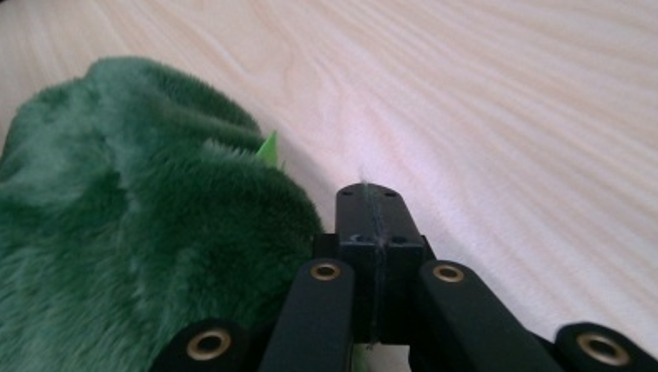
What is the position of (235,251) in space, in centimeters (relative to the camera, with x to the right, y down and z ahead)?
(-2.1, 1.5, 8.1)

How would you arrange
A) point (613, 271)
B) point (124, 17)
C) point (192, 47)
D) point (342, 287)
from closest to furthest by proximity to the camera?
1. point (342, 287)
2. point (613, 271)
3. point (192, 47)
4. point (124, 17)

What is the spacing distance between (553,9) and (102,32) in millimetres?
262

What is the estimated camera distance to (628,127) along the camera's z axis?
0.140 m

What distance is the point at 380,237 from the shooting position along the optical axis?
0.259 ft

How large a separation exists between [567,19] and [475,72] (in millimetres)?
54

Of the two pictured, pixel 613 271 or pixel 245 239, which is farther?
pixel 613 271

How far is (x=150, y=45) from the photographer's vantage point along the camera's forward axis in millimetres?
215

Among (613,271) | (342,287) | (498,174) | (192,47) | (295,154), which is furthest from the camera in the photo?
(192,47)

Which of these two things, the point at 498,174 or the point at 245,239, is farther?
the point at 498,174

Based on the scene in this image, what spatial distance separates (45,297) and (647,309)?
0.162 meters

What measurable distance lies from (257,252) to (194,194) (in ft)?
0.066

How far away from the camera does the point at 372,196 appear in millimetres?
98

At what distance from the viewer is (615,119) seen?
14.3 cm

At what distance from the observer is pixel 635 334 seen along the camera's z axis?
0.358 feet

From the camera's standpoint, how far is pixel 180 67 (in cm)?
20.1

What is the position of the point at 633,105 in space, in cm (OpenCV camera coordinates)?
(12.2, -3.2, 14.4)

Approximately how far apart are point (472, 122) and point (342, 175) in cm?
6.0

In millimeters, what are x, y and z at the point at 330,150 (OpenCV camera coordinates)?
(1, -15, 158)

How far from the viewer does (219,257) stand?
0.259ft

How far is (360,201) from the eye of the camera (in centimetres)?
9.5

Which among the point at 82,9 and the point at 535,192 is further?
the point at 82,9

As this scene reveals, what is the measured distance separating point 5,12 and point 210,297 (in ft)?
1.049
